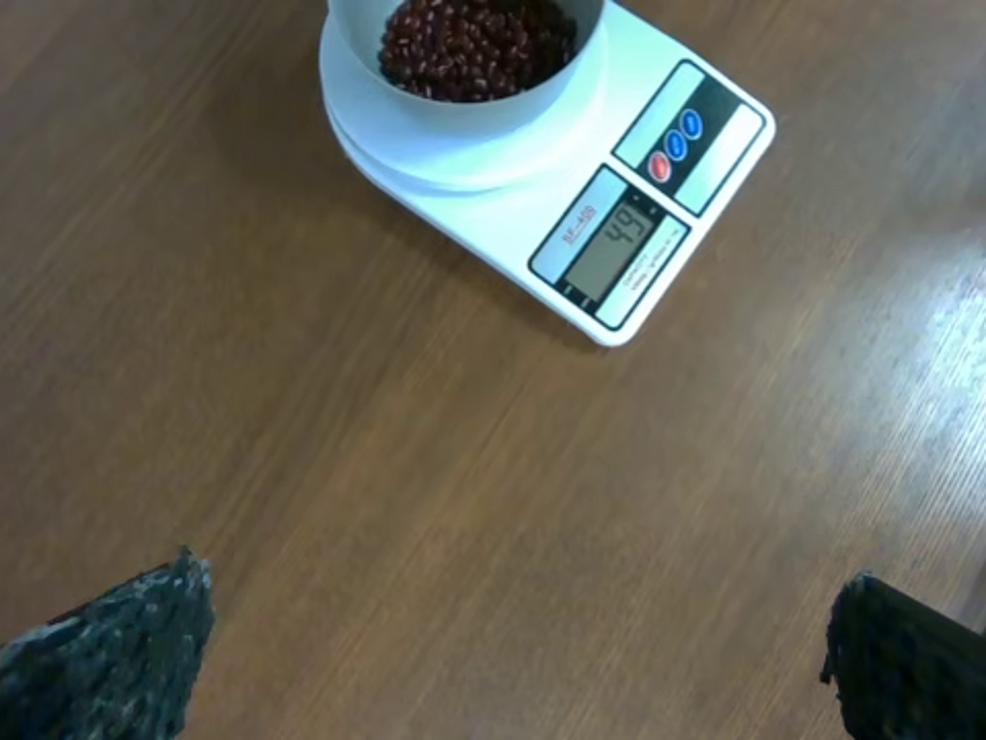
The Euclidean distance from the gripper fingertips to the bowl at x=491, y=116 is 0.23 metres.
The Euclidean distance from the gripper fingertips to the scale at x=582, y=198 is 0.26 metres.
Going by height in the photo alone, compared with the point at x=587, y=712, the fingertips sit higher.
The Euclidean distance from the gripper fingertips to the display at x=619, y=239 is 0.26 metres.
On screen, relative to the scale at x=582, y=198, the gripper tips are lower.
